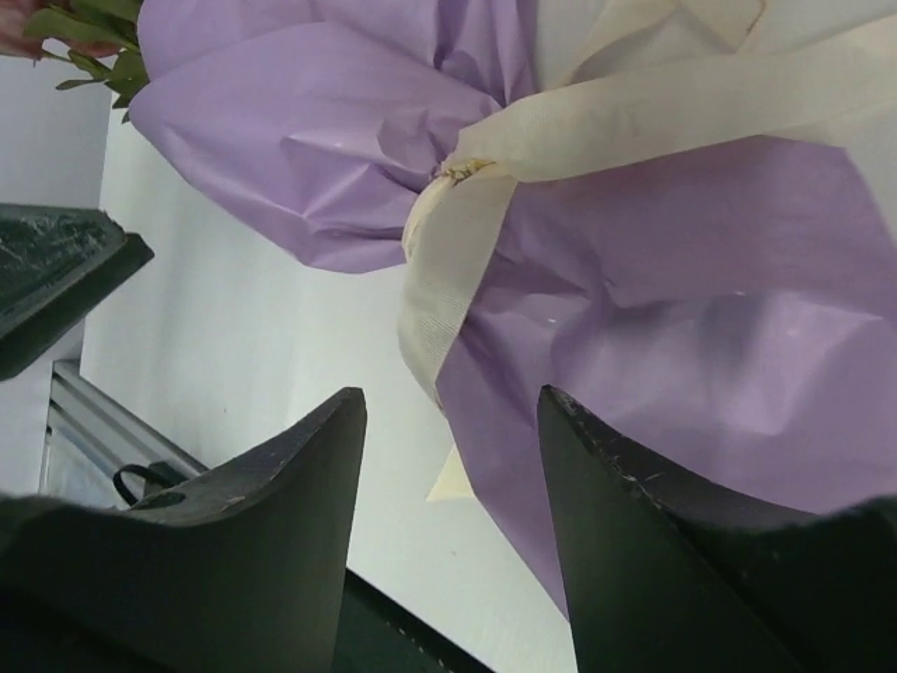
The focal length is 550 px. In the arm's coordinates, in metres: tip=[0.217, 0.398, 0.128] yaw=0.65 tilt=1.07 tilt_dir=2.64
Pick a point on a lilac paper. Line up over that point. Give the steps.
Lilac paper: at (705, 293)
Where the gripper would land: (537, 383)
Error right in the image ≈ 0.056 m
Error up in the image ≈ 0.028 m
Image right, in the arm's axes = (cos(yaw), sin(yaw)) = (cos(0.65), sin(0.65)) = (0.796, 0.605)
Image up, in the arm's axes = (-sin(yaw), cos(yaw)) = (-0.605, 0.796)
Move = error right · image right + error up · image up = 0.056 · (0.796, 0.605) + 0.028 · (-0.605, 0.796) = (0.028, 0.056) m
New position = tip + move = (0.217, 0.398) + (0.028, 0.056) = (0.245, 0.454) m
Length of the move = √(0.028² + 0.056²) = 0.063 m
Lined up before moving (within 0.02 m)? 0.063 ≥ 0.02, so no
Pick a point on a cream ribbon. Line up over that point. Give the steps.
Cream ribbon: at (580, 146)
Where the gripper would land: (537, 383)
Error right in the image ≈ 0.022 m
Error up in the image ≈ 0.075 m
Image right, in the arm's axes = (cos(yaw), sin(yaw)) = (cos(0.65), sin(0.65)) = (0.796, 0.605)
Image up, in the arm's axes = (-sin(yaw), cos(yaw)) = (-0.605, 0.796)
Move = error right · image right + error up · image up = 0.022 · (0.796, 0.605) + 0.075 · (-0.605, 0.796) = (-0.028, 0.073) m
New position = tip + move = (0.217, 0.398) + (-0.028, 0.073) = (0.189, 0.471) m
Length of the move = √((-0.028)² + 0.073²) = 0.078 m
Lined up before moving (within 0.02 m)? 0.078 ≥ 0.02, so no
